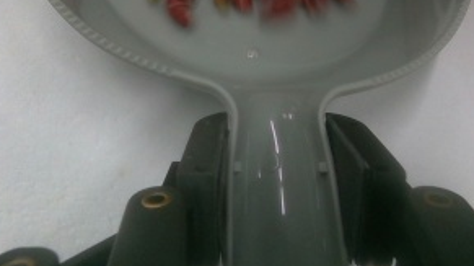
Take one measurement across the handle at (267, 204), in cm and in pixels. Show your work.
Real size ≈ 2.4 cm
Opposite edges: (228, 204), (336, 204)
Size in the image = 336 − 228 = 108 px
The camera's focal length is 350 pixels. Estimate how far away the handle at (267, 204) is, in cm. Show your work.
Depth = focal length × real size / size in the image = 350 × 2.4 / 108 = 7.8 cm
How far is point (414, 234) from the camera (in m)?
0.062
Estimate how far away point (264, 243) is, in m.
0.076
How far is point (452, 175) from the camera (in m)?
0.138
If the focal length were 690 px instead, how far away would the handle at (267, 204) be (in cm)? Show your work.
Depth = focal length × real size / size in the image = 690 × 2.4 / 108 = 15.3 cm
